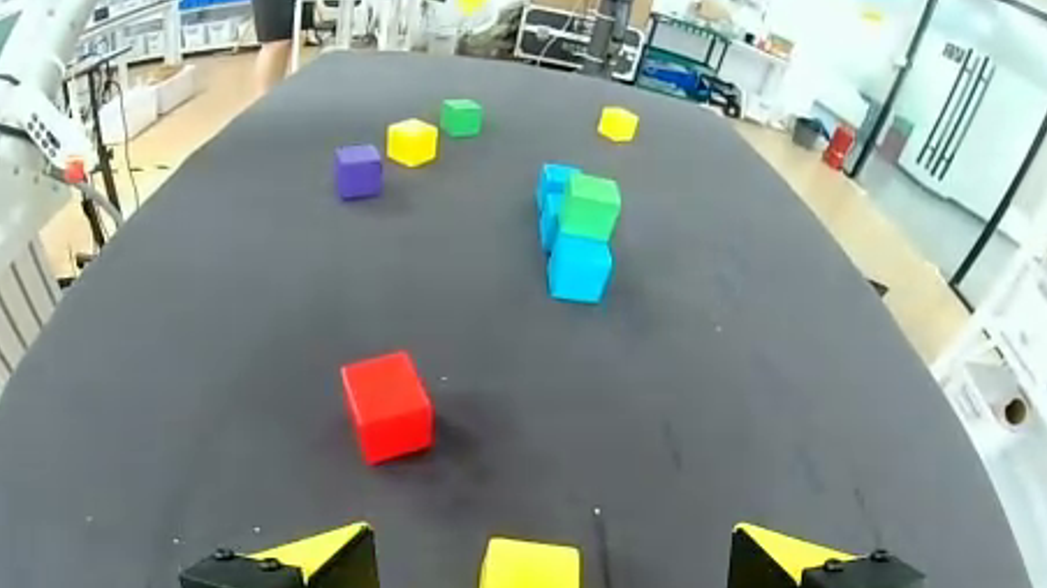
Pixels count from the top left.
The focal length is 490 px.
I want to know how far the green cube @ 594,202 is from the camera. I need it in cm. Just the number.
26.6

Tell me the distance from the viewpoint to the yellow cube @ 526,579. I need it in cm. Just the number.
14.2

I'm about to grab the green cube @ 594,202. How wide is it? I need it in cm. Just the number.
3.2

For the red cube @ 387,401 and the purple cube @ 357,163, whose distance to the camera is larger?
purple cube

